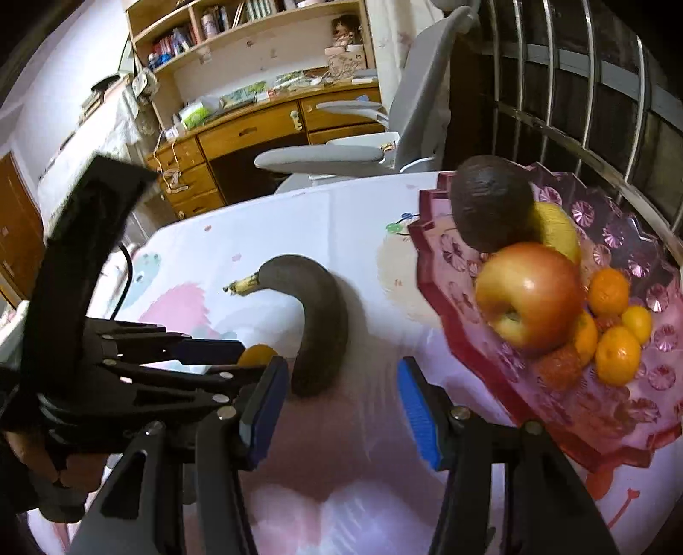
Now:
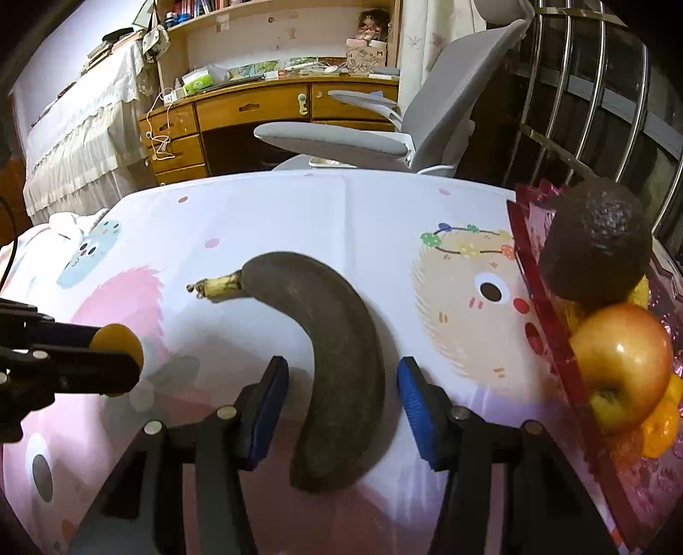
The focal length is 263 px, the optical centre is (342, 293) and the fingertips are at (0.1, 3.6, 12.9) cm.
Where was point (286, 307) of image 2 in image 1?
[287, 289]
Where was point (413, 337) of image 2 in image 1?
[376, 301]
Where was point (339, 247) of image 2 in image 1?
[325, 246]
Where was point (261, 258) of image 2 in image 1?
[271, 261]
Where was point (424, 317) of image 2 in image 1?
[384, 285]
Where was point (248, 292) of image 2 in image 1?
[264, 285]
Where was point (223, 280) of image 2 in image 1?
[247, 280]
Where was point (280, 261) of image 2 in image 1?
[283, 262]
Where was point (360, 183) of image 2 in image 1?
[341, 194]
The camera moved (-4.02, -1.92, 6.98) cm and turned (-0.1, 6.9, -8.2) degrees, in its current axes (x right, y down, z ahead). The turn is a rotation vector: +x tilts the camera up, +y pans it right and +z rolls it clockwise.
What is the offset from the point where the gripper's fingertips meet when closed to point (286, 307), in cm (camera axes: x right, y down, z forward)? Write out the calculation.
In image 1: (287, 289)
Lens distortion: small
Without the rotation = (287, 289) rotated by (0.1, -6.9, 8.2) degrees = (254, 278)
Parallax in x = 254 - 286 = -32 px
Pixels from centre = 254 - 342 = -88 px
Depth = (focal length * move right - pixels from centre * move ahead) / parallax = (263 * (-4.02) - (-88) * 6.98) / (-32) = (-1057.26 - (-614.24)) / (-32) = -443.02 / (-32) = 13.8 cm
Right of the camera = (x - centre x) * depth / focal length = (286 - 342) * 13.8 / 263 = -2.9 cm
Down from the camera = (y - centre y) * depth / focal length = (307 - 293) * 13.8 / 263 = 0.7 cm
Offset = (right, down, depth) - fingertips = (-2.9, 0.7, 13.8) - (0.1, 3.6, 12.9) = (-3.0, -2.9, 0.9) cm
Is that point where the fingertips would close? no
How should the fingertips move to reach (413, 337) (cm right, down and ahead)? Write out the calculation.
In image 1: (376, 301)
Lens distortion: small
Without the rotation = (376, 301) rotated by (0.1, -6.9, 8.2) degrees = (343, 303)
Parallax in x = 343 - 413 = -70 px
Pixels from centre = 343 - 342 = 1 px
Depth = (focal length * move right - pixels from centre * move ahead) / parallax = (263 * (-4.02) - 1 * 6.98) / (-70) = (-1057.26 - 6.98) / (-70) = -1064.24 / (-70) = 15.2 cm
Right of the camera ≈ 4.3 cm
Down from the camera ≈ 2.7 cm
Offset = (right, down, depth) - fingertips = (4.3, 2.7, 15.2) - (0.1, 3.6, 12.9) = (4.2, -0.9, 2.3) cm
Is that point where the fingertips would close? no
